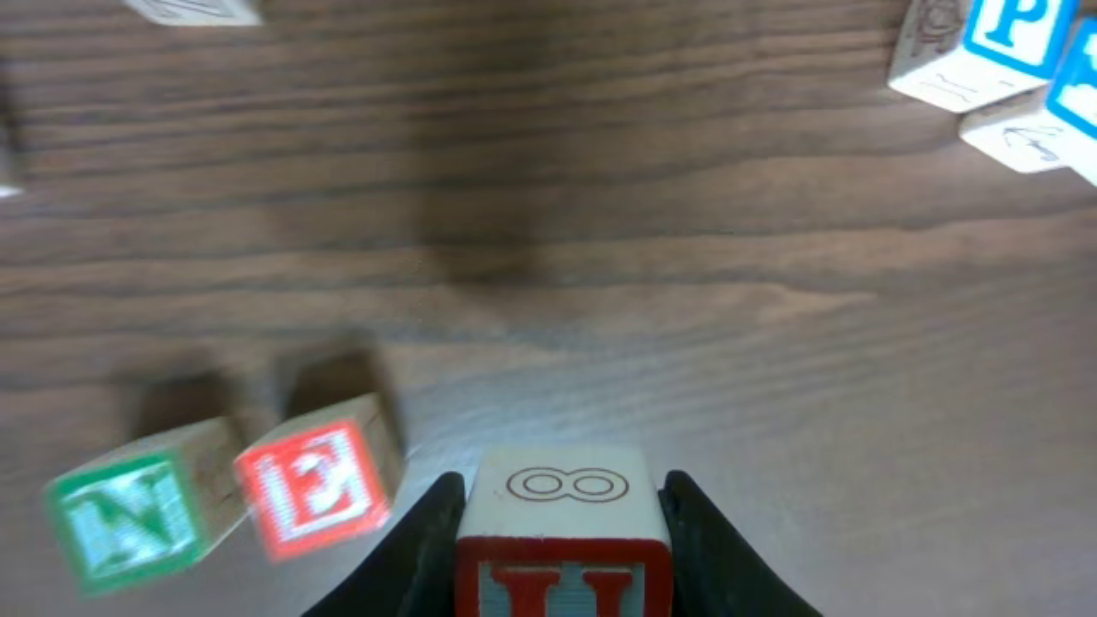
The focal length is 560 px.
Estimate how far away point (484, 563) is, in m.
0.078
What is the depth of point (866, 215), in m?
0.186
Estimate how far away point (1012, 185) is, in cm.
19.2
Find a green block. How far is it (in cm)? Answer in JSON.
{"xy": [131, 533], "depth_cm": 13.5}
